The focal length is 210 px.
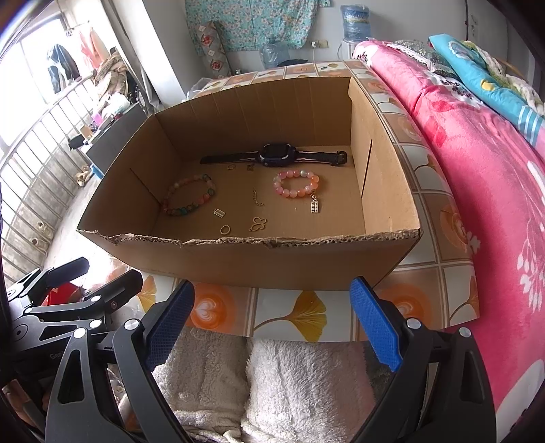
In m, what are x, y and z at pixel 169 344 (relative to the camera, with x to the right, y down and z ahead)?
(-0.045, 0.053, 0.075)

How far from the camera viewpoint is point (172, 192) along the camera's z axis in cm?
31.0

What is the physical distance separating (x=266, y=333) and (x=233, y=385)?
12.9 cm

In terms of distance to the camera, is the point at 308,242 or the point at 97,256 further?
the point at 97,256

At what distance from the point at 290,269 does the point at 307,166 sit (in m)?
0.182

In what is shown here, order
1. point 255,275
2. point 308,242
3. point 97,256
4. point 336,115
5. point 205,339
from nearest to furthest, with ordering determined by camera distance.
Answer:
point 308,242
point 255,275
point 205,339
point 336,115
point 97,256

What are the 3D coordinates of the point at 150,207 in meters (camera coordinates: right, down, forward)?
(-0.180, -0.027, 0.279)

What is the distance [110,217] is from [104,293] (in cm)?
15.2

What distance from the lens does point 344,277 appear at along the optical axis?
0.481ft

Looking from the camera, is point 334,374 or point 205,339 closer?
point 334,374

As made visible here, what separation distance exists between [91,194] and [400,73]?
2226 millimetres

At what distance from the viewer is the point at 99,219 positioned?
18.6 centimetres

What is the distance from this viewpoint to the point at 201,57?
1516mm

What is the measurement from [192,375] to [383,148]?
30.9 cm

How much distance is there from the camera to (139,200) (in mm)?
256

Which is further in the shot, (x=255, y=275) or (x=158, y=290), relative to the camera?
(x=158, y=290)

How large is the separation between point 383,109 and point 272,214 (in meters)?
0.310

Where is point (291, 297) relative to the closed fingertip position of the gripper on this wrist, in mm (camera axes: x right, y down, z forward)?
(20, 33, 65)

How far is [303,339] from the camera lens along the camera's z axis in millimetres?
171

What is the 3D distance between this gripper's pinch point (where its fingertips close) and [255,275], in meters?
0.037

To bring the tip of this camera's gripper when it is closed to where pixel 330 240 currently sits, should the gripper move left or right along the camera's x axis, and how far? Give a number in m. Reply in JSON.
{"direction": "right", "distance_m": 0.028}

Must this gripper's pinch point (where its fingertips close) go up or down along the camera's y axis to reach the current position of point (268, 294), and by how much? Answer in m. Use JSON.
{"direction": "down", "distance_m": 0.032}

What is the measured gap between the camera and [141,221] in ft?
0.857

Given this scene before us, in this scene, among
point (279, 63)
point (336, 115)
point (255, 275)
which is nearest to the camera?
point (255, 275)

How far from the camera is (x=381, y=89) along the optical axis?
0.364 metres

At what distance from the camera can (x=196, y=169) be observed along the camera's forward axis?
1.078 feet

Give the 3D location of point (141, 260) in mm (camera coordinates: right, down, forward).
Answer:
(-135, 37, 189)
